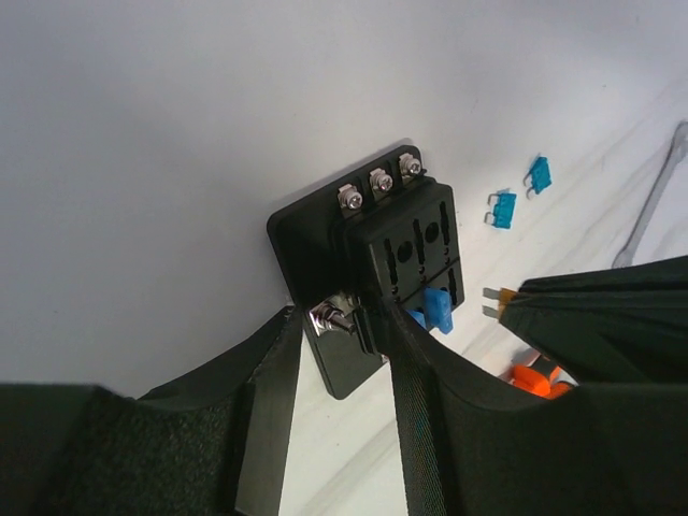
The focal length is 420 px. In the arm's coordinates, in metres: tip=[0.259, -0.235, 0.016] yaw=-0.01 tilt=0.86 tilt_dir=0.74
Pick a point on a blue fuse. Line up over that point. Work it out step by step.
Blue fuse: at (438, 300)
Where the gripper would land: (326, 310)
Gap right in the image ~ 0.036 m
Gap up in the image ~ 0.001 m
Image right, in the arm's axes = (cos(yaw), sin(yaw)) = (cos(-0.01), sin(-0.01)) = (1.000, -0.010)
Image up, in the arm's axes = (-sin(yaw), cos(yaw)) = (0.010, 1.000)
Move = gap right * image right + gap up * image up = 0.036 * (1.000, -0.010) + 0.001 * (0.010, 1.000) = (0.036, 0.001) m
Goal = tip + move = (0.259, -0.235) + (0.036, 0.001) = (0.295, -0.234) m
Distance to move = sqrt(0.036**2 + 0.001**2) = 0.036 m
Lined up before the move (within 0.02 m)? 0.036 >= 0.02, so no
